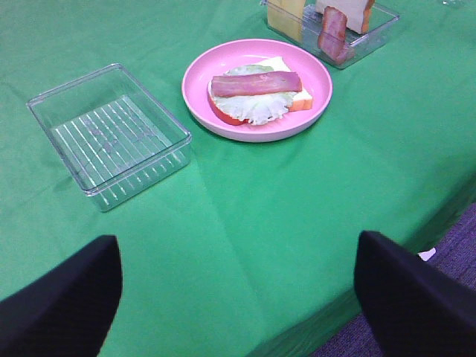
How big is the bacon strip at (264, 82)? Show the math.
Real span ~ 12.6 cm
Edges: (211, 87), (300, 80)
Span in pixels = sqrt((300 - 211)**2 + (87 - 80)**2) = 89 px
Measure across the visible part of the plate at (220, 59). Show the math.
Real span ~ 20.7 cm
Edges: (182, 90), (332, 90)
Span in pixels = 332 - 182 = 150 px
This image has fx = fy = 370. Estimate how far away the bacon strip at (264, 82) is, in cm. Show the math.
Depth = focal length * real span / span in pixels = 370 * 12.6 / 89 = 52.4 cm
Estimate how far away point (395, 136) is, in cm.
48.9
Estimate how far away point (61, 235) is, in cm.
40.3
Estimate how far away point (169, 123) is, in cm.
46.3
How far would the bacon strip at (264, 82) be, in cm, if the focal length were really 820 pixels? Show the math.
Depth = focal length * real span / span in pixels = 820 * 12.6 / 89 = 116.1 cm
